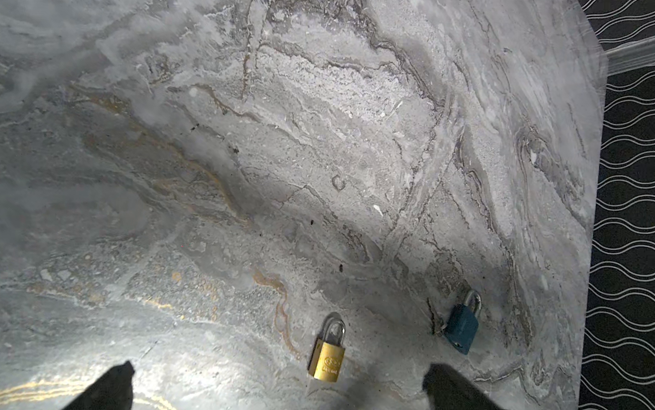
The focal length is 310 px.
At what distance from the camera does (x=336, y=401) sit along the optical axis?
247 mm

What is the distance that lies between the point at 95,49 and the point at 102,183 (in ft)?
0.209

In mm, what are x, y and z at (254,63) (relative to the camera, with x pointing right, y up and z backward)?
(-50, 88, -200)

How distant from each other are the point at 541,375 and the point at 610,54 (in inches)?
24.92

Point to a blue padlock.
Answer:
[463, 322]

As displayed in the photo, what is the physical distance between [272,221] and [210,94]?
0.281 ft

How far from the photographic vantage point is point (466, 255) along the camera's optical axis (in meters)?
0.374

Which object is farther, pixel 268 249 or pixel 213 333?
pixel 268 249

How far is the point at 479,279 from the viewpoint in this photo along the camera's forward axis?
393mm

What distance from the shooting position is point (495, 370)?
41.8cm

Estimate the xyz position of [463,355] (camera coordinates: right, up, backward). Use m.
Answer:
(0.147, -0.157, -0.369)

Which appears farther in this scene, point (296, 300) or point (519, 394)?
point (519, 394)

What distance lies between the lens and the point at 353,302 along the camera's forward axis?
259 millimetres

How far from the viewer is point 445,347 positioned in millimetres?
346

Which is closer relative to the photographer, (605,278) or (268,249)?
(268,249)

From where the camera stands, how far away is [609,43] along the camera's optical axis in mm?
735

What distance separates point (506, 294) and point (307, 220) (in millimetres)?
336

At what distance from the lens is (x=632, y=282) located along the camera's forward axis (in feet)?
2.135
